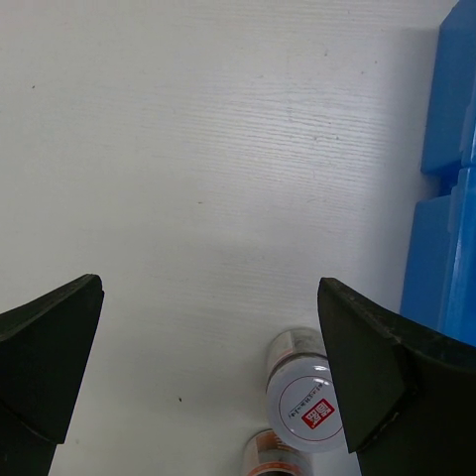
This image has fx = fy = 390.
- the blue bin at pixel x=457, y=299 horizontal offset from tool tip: right 6 in
